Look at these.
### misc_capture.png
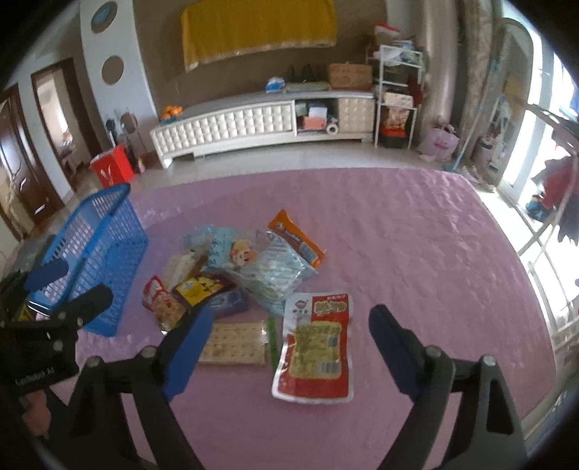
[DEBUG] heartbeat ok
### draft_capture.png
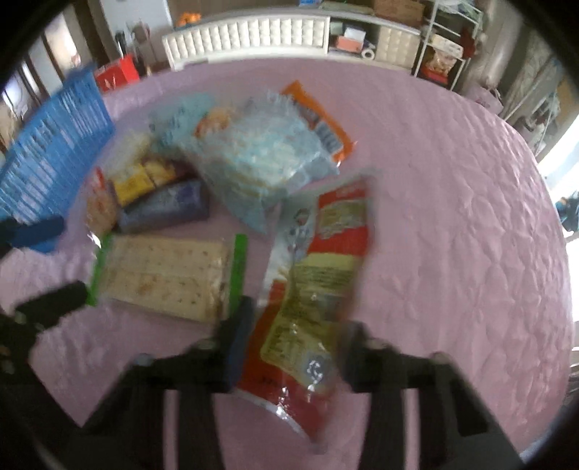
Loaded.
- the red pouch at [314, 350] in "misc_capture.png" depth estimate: 22.7 cm.
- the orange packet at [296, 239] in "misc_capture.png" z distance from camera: 32.5 cm.
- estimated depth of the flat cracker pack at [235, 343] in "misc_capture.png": 23.9 cm.
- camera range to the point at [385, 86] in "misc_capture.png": 114.9 cm.
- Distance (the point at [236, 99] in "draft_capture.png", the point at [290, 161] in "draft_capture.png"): 17.3 cm.
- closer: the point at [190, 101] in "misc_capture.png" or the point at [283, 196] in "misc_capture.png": The point at [283, 196] in "misc_capture.png".
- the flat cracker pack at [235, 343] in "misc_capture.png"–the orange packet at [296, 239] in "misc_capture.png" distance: 17.0 cm.
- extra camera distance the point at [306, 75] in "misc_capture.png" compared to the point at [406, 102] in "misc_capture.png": 21.0 cm.
